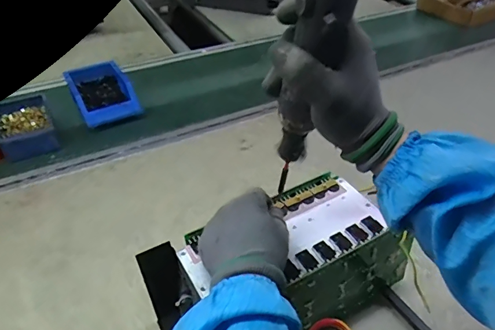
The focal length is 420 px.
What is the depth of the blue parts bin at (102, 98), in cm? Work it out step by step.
Endpoints: (91, 64), (115, 121)
Real size: about 12.7 cm
Size in the image = sqrt((115 - 91)^2 + (121 - 64)^2) = 62 px
Distance from the camera = focal length * real size / size in the image = 420 * 12.7 / 62 = 86.0 cm
